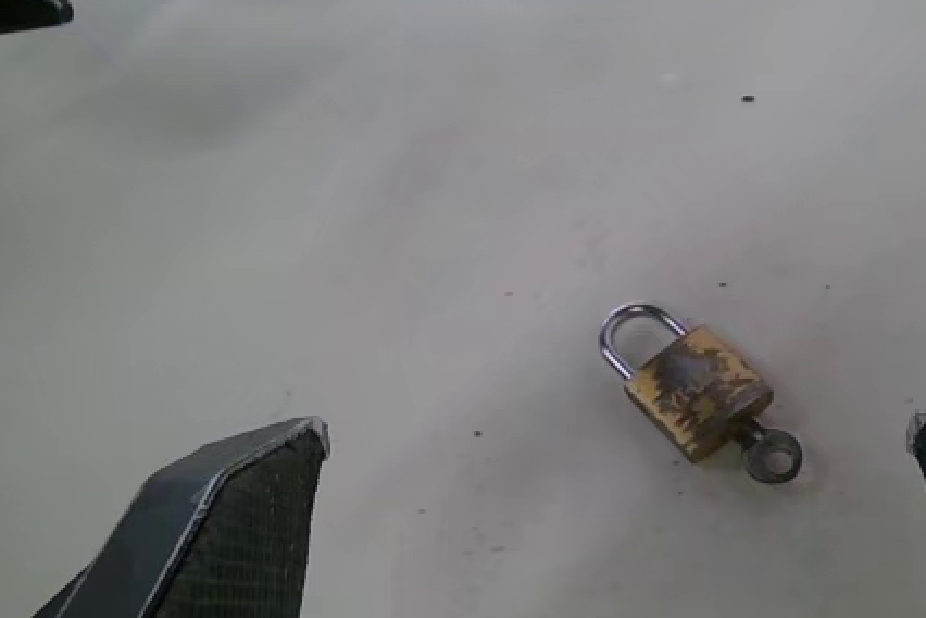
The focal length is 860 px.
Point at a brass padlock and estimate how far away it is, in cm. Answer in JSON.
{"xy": [698, 388], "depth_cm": 18.5}
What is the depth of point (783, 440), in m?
0.179
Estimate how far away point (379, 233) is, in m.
0.239
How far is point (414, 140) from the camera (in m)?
0.256
